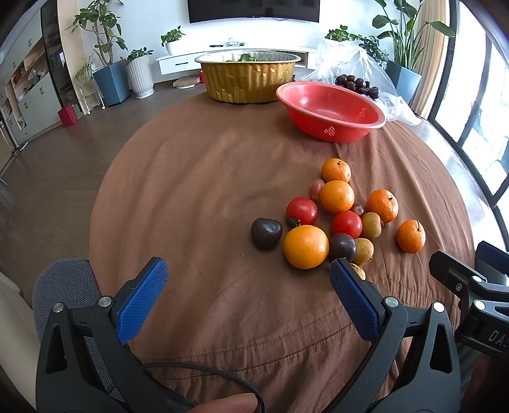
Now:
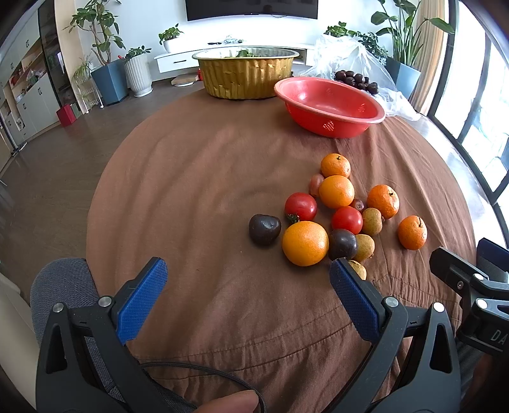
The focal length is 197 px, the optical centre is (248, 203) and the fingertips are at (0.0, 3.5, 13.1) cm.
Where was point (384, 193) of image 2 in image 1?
[384, 198]
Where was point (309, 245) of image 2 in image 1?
[309, 248]
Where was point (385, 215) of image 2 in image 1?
[384, 219]
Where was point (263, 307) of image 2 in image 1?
[264, 309]
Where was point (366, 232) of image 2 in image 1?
[365, 236]
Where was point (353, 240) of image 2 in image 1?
[353, 243]
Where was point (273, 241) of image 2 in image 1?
[274, 244]
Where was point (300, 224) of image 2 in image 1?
[301, 228]
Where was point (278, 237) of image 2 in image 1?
[279, 241]
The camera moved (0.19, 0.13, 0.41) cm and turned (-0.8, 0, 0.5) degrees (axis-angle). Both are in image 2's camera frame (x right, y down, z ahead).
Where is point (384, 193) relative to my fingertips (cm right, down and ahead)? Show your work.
Same point in image 1: (384, 198)
Lens distortion: too large to triangulate
Estimated depth ≈ 17.4 cm
Right of the camera ≈ 14.6 cm
Down from the camera ≈ -1.1 cm
From the fingertips = (right, down, depth) - fingertips = (14.6, -1.1, 17.4) - (0.0, 3.5, 13.1) = (14.6, -4.6, 4.3) cm
Would closing now pinch that exact spot? no
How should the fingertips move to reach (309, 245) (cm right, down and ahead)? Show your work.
Same point in image 1: (309, 248)
Lens distortion: small
Without the rotation = (309, 248) rotated by (0.8, 0, -0.5) degrees = (309, 245)
Shift in x = 309 - 309 = 0 px, too small to triangulate
Estimated depth ≈ 14.7 cm
Right of the camera ≈ 4.8 cm
Down from the camera ≈ 3.2 cm
From the fingertips = (right, down, depth) - fingertips = (4.8, 3.2, 14.7) - (0.0, 3.5, 13.1) = (4.8, -0.3, 1.6) cm
Would closing now pinch that exact spot? no
